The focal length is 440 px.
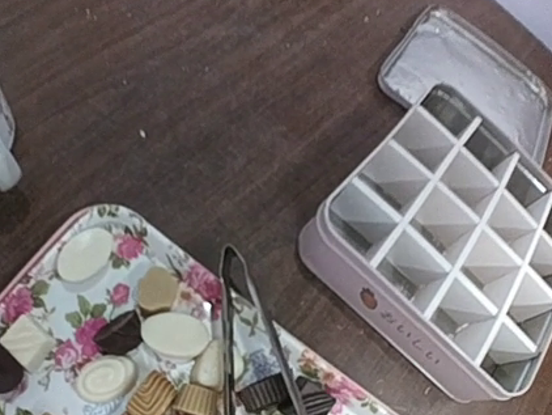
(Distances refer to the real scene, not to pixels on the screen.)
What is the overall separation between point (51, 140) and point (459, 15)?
476mm

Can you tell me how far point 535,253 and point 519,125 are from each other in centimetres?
16.6

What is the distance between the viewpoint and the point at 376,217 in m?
0.280

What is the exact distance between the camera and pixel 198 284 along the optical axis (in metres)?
0.265

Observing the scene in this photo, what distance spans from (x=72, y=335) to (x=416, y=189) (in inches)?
9.76

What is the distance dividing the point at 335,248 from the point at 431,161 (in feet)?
0.419

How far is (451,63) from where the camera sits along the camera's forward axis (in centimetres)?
42.6

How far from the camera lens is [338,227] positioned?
30.1 cm

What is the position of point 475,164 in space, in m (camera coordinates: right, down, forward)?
(0.150, -0.035, 0.309)

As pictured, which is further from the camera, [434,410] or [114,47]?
[114,47]

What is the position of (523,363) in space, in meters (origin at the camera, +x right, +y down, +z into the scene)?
(0.176, 0.104, 0.262)

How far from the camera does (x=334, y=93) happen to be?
37.2 centimetres

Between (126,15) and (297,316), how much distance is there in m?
0.301

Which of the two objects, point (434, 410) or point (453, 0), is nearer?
point (434, 410)

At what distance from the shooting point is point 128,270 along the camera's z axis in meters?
0.264

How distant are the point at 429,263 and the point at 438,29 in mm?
310

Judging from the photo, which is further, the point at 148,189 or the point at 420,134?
the point at 420,134

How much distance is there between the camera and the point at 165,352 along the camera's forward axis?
23.1cm

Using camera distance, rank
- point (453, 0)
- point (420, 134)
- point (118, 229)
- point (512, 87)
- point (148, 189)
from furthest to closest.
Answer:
1. point (453, 0)
2. point (512, 87)
3. point (420, 134)
4. point (148, 189)
5. point (118, 229)

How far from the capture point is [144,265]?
0.880 ft

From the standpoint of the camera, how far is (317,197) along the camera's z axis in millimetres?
324

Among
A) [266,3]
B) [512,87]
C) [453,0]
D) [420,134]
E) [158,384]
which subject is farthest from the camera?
[453,0]

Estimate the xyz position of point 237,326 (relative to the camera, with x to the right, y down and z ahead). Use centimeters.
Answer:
(-2.4, 7.3, 26.4)
